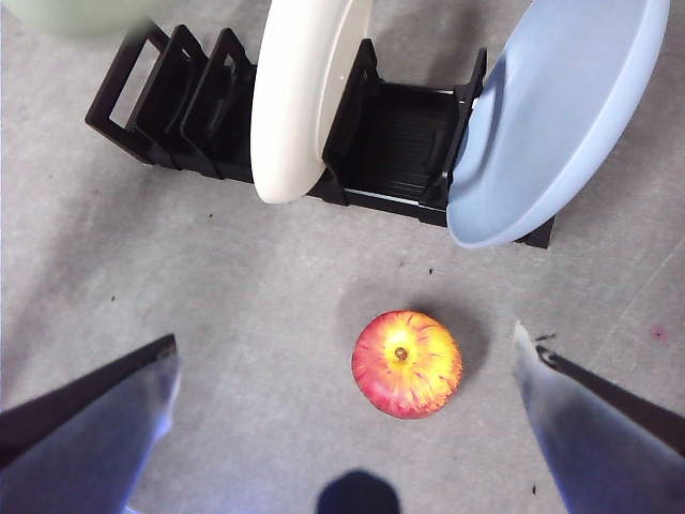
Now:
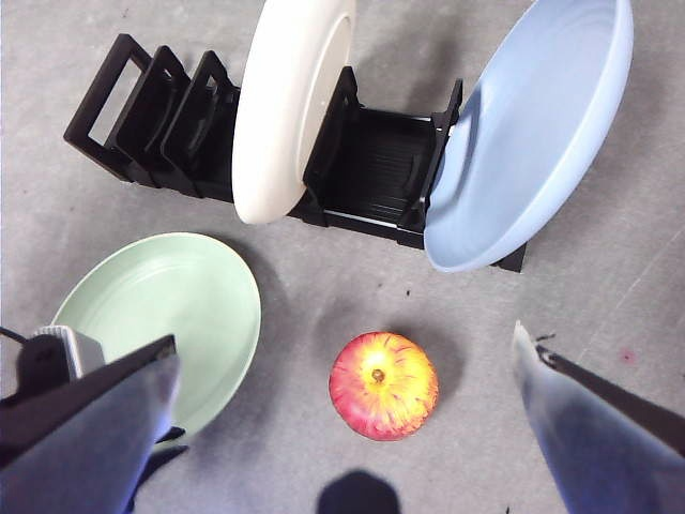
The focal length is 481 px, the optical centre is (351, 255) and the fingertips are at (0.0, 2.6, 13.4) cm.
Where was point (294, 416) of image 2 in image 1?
[318, 394]
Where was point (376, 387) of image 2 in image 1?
[399, 365]
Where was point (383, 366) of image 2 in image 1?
[406, 345]
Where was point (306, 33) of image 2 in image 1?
[324, 3]
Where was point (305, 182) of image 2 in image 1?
[325, 160]
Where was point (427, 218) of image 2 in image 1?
[450, 194]
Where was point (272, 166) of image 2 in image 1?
[291, 143]
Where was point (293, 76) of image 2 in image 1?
[311, 49]
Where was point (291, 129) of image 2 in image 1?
[309, 105]
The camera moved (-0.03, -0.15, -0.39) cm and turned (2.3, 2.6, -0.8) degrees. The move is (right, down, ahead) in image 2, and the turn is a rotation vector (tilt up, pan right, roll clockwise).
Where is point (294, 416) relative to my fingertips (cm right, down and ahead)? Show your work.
Same point in image 1: (318, 394)
Lens distortion: small
Corrected for the turn = (318, 394) rotated by (-2.3, -2.6, 0.8) degrees = (293, 415)
Parallax in x = 293 - 294 = -1 px, too small to triangulate
Depth by eye ≈ 37.7 cm
Right of the camera = (x - centre x) × depth / focal length = (294 - 351) × 37.7 / 481 = -4.5 cm
Down from the camera = (y - centre y) × depth / focal length = (416 - 255) × 37.7 / 481 = 12.6 cm
Offset = (right, down, depth) - fingertips = (-4.5, 12.6, 37.7) - (0.0, 2.6, 13.4) = (-4.5, 10.0, 24.3) cm
Between the fingers? no
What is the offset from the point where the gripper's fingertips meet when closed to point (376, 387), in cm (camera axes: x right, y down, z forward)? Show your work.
Same point in image 1: (399, 365)
Lens distortion: small
Corrected for the turn = (399, 365) rotated by (-2.3, -2.6, 0.8) degrees = (376, 386)
Parallax in y = 386 - 387 = -1 px, too small to triangulate
Depth by eye ≈ 31.1 cm
Right of the camera = (x - centre x) × depth / focal length = (376 - 351) × 31.1 / 481 = 1.6 cm
Down from the camera = (y - centre y) × depth / focal length = (387 - 255) × 31.1 / 481 = 8.5 cm
Offset = (right, down, depth) - fingertips = (1.6, 8.5, 31.1) - (0.0, 2.6, 13.4) = (1.6, 5.9, 17.7) cm
Between the fingers? no
